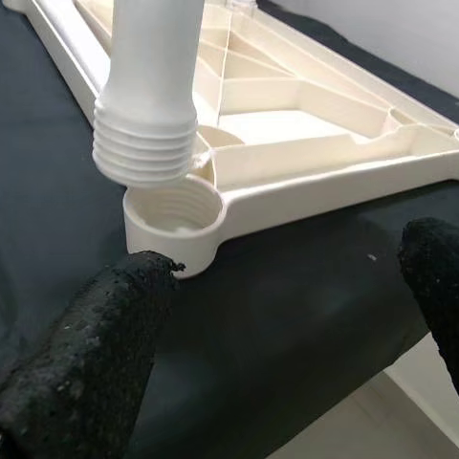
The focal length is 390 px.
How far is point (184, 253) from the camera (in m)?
0.203
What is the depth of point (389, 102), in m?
0.467
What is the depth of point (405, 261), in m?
0.100
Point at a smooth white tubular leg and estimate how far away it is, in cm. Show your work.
Pixel: (145, 123)
Edge pixels: (103, 89), (191, 94)
Span in the image = sqrt((191 - 103)^2 + (94 - 89)^2) = 88 px
Real span ≈ 3.7 cm
Distance from the camera = focal length * real span / span in the image = 390 * 3.7 / 88 = 16.4 cm
